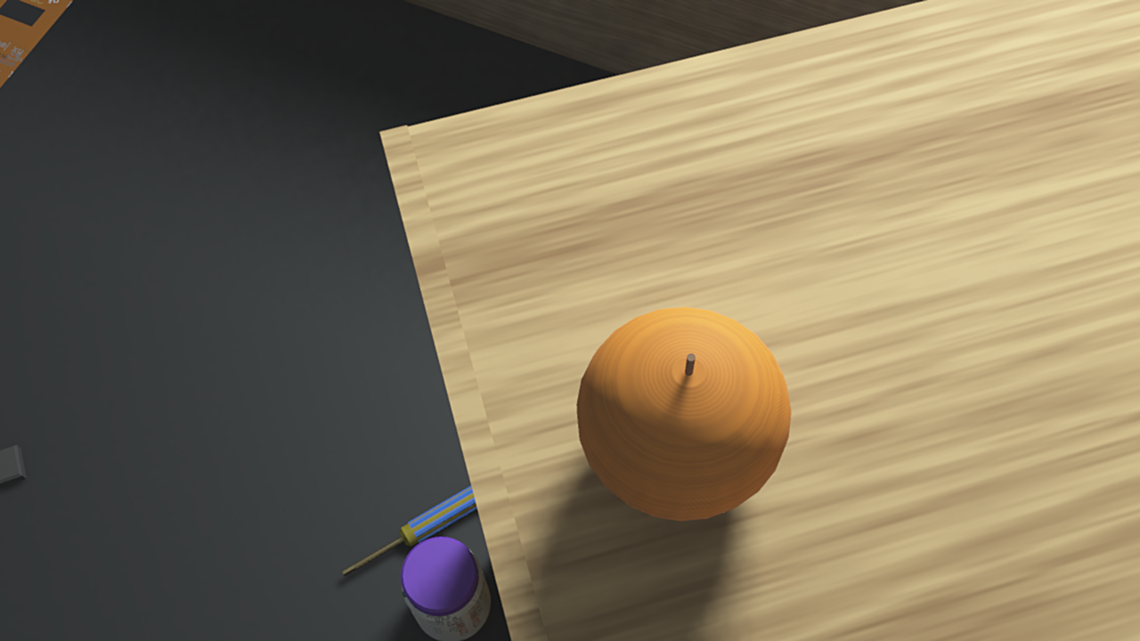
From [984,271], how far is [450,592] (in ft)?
1.776

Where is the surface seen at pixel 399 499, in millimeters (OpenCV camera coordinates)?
(-143, 151, 1005)

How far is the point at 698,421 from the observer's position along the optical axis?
0.349 metres

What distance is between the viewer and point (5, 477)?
1010 millimetres

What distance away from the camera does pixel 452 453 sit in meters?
1.023

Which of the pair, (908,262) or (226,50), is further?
(226,50)

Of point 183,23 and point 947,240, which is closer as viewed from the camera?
point 947,240

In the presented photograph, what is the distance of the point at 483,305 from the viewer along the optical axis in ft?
1.433

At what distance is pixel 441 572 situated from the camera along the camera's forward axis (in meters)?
0.880

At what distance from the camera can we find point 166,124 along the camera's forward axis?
1190 mm

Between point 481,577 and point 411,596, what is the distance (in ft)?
0.183

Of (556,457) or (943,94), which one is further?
(943,94)

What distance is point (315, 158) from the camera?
3.829ft

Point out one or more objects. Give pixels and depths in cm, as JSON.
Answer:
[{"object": "jar", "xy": [445, 588], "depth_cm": 87.4}]

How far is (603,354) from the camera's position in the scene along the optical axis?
0.371 metres

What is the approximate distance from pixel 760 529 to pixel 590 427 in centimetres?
7.4

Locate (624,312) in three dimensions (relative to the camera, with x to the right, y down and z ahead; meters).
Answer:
(0.020, -0.003, 0.434)

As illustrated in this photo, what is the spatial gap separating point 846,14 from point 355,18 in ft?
1.702
